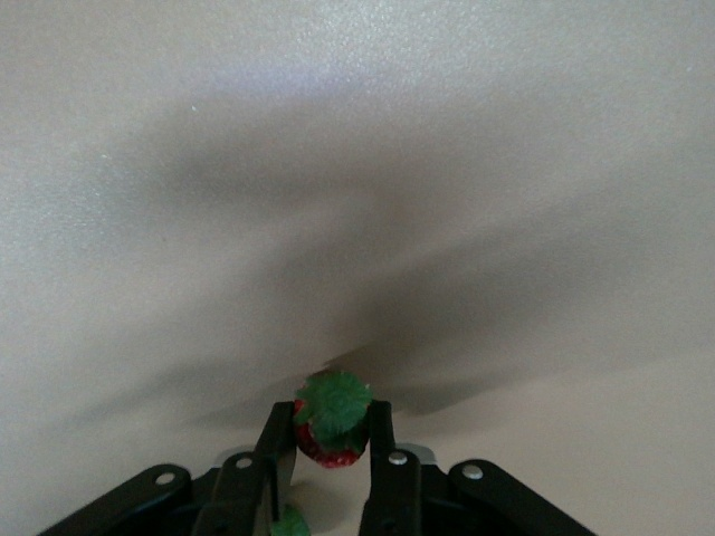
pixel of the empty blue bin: Not visible
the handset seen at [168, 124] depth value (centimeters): Not in this picture
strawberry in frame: Yes
